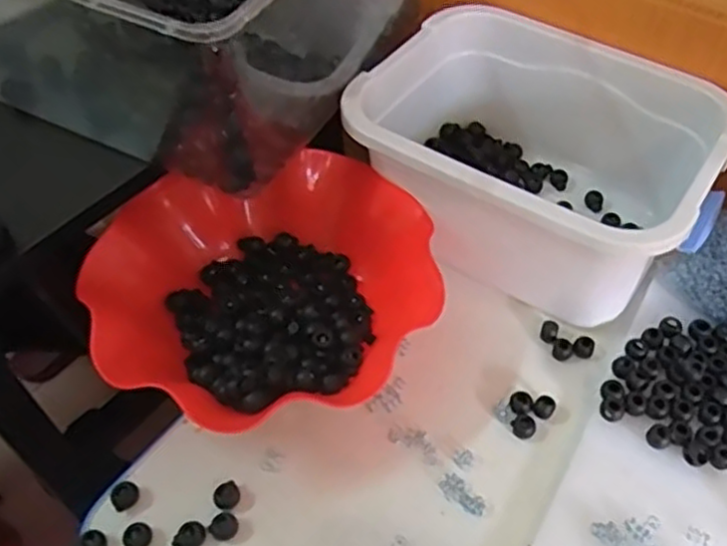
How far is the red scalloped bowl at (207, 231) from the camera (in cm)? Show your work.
Opposite edges: (75, 290), (444, 290)
Real size ≈ 25.5 cm
Size in pixels = 444 − 75 = 369 px
Focal length ≈ 710 px
Distance = focal length × real size / size in pixels = 710 × 25.5 / 369 = 49.1 cm
